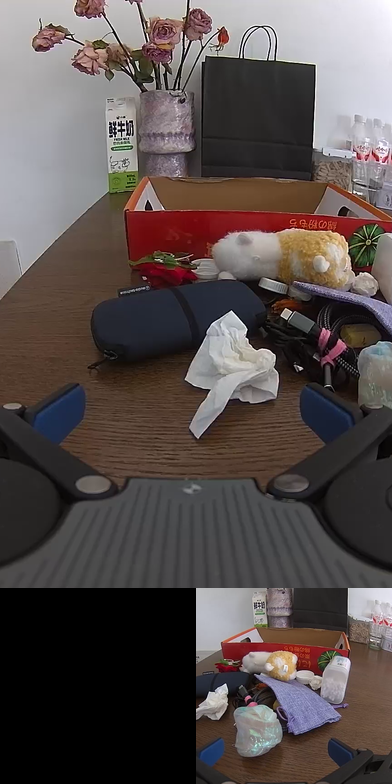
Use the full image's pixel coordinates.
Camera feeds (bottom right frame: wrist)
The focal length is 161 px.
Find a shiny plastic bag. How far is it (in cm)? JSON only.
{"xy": [258, 730], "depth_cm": 17.3}
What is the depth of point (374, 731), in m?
0.220
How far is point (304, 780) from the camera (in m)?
0.170
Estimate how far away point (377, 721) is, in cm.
23.6
